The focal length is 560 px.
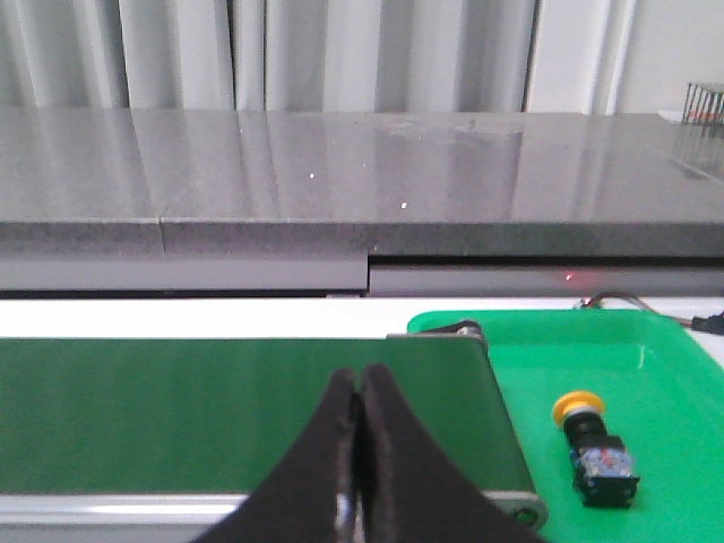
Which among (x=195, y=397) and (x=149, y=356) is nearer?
(x=195, y=397)

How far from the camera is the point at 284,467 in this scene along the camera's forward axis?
7.6 centimetres

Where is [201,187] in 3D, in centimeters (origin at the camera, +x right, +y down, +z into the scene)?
(-19.2, -8.8, 68.7)

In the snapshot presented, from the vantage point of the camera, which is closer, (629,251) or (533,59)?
(629,251)

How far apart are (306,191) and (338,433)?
60.6 cm

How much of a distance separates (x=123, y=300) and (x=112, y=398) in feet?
0.909

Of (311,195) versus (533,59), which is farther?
(533,59)

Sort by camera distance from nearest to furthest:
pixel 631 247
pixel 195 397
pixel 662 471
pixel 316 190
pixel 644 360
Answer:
pixel 195 397 → pixel 662 471 → pixel 644 360 → pixel 631 247 → pixel 316 190

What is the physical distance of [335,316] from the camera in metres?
0.607

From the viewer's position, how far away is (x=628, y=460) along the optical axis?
1.229 ft

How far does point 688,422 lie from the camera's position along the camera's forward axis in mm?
453

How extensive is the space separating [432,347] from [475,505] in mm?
366

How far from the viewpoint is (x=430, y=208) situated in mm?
631

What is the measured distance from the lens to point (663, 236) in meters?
0.604

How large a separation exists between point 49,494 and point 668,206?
65.0 cm

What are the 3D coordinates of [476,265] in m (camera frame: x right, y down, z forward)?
(0.135, 0.008, 0.635)

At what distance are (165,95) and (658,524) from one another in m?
1.092

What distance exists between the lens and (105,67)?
1.088 m

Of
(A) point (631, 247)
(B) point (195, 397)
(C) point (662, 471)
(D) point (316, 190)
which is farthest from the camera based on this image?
(D) point (316, 190)

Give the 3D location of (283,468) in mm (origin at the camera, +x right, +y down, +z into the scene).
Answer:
(-10, 29, 76)

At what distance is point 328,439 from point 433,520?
24 millimetres

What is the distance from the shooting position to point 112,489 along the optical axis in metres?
0.311

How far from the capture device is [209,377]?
39.8cm
